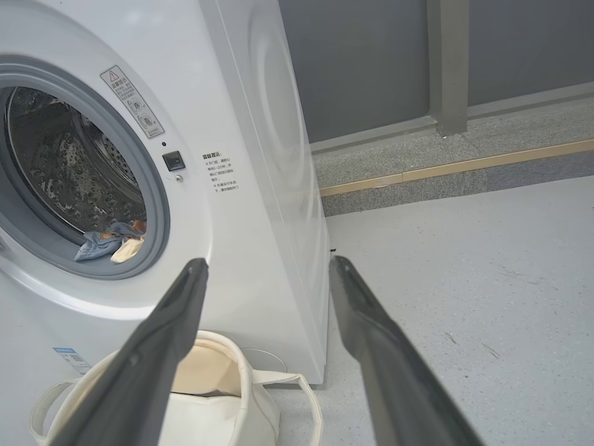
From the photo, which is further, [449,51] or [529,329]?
[449,51]

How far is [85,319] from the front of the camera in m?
0.54

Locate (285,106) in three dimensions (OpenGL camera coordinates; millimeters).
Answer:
(-21, 200, -525)

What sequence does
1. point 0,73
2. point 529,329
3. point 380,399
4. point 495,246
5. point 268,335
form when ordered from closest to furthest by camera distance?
point 380,399 < point 0,73 < point 268,335 < point 529,329 < point 495,246

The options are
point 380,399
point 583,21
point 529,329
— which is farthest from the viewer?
point 583,21

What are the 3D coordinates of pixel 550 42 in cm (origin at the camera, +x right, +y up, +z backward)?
(81.0, 57.6, -100.7)

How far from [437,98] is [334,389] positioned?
977 millimetres

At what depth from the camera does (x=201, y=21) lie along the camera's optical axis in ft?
0.88

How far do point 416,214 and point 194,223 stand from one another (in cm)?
78.7

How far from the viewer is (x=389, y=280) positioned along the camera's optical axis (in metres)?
0.78

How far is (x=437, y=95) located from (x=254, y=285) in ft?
3.23

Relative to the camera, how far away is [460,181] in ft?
3.25

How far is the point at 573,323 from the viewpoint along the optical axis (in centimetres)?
58.4

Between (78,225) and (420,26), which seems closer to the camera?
(78,225)

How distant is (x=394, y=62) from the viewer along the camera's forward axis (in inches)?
40.95

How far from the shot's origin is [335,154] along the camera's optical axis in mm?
1086

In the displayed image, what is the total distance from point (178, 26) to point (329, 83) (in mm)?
887

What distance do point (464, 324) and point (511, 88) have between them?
0.90 metres

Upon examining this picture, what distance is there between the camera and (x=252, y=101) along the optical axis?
0.36 m

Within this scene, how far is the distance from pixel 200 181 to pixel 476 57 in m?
1.11

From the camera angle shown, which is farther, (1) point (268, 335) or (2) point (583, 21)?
(2) point (583, 21)

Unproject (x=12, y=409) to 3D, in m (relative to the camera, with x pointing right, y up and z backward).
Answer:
(-0.720, -0.474, -0.685)

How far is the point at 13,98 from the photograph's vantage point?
430mm
